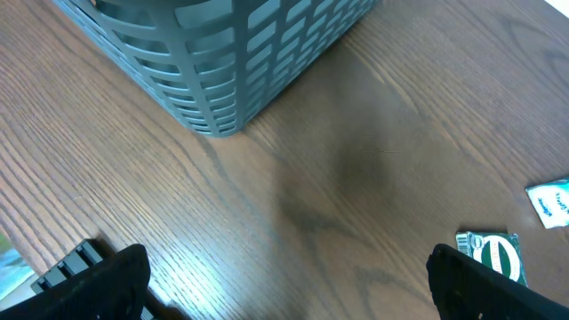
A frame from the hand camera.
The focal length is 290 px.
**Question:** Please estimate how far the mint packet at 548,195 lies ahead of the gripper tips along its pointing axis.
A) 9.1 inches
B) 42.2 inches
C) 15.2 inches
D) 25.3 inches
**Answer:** A) 9.1 inches

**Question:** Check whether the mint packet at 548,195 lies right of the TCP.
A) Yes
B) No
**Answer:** A) Yes

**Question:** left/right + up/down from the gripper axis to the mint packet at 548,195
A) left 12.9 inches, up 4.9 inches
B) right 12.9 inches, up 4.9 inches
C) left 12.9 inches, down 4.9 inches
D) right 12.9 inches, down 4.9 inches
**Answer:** D) right 12.9 inches, down 4.9 inches

